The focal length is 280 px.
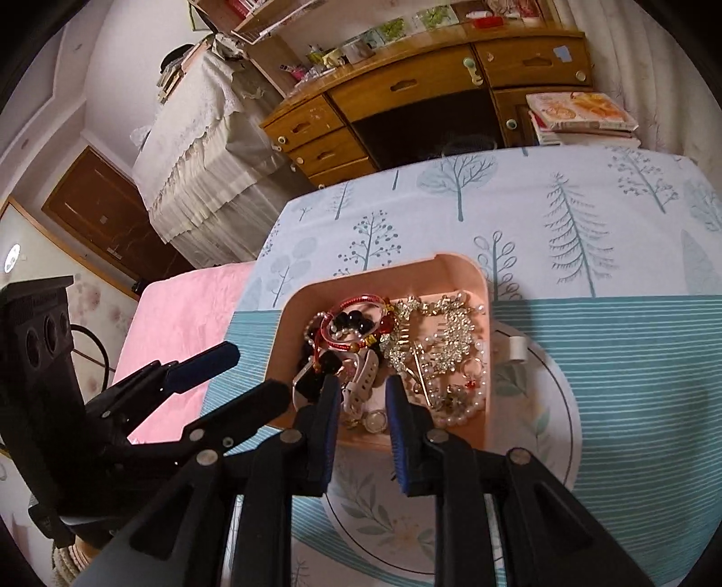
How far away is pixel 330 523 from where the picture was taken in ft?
0.57

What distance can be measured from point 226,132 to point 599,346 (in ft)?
4.27

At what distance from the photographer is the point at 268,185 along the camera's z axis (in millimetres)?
1088

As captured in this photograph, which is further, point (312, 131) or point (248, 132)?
point (248, 132)

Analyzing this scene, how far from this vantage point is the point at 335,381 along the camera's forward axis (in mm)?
114

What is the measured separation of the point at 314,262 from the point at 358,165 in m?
0.83

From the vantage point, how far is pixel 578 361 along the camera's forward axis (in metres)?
0.14

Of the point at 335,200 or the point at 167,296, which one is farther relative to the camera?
the point at 167,296

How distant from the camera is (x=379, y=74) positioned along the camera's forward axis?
0.60 metres

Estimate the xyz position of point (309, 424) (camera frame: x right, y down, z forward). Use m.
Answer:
(-0.018, 0.038, 0.086)

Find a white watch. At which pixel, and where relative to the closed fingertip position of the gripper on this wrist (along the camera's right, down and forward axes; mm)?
(361, 382), offset (-1, 13, 60)

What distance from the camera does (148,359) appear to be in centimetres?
89.9

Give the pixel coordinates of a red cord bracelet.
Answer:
(350,323)

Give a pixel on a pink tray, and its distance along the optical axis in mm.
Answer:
[289,352], 243 mm

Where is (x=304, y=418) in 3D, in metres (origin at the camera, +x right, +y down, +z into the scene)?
(-0.020, 0.037, 0.090)

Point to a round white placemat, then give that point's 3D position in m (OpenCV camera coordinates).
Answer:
[542, 402], at (0.117, 0.059, 0.145)

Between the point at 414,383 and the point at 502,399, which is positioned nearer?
the point at 502,399

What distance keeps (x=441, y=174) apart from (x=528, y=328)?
21.1 centimetres

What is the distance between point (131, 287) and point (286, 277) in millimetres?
3096

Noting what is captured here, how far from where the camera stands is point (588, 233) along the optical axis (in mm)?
168

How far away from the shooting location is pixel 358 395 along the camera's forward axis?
185 millimetres
